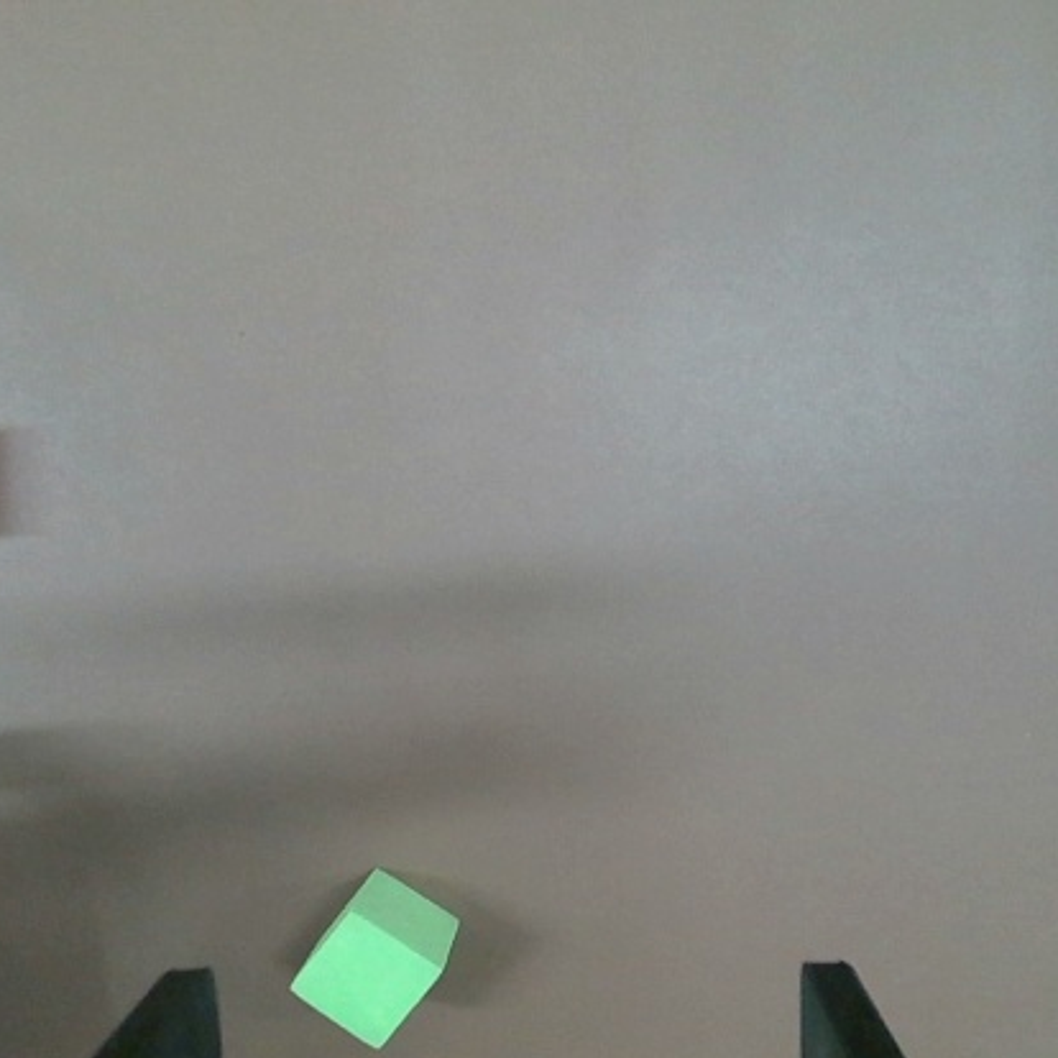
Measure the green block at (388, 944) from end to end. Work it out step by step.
Real span ≈ 7.9 cm
Endpoints: (337, 1021), (421, 896)
Span in the image = √((421 − 337)² + (1021 − 896)²) = 151 px
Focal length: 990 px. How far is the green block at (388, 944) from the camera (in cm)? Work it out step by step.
Depth = focal length × real span / span in the image = 990 × 7.9 / 151 = 51.8 cm
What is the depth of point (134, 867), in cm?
58.4
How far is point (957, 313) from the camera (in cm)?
51.7
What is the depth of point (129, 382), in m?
0.541
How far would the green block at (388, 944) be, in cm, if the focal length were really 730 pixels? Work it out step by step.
Depth = focal length × real span / span in the image = 730 × 7.9 / 151 = 38.2 cm
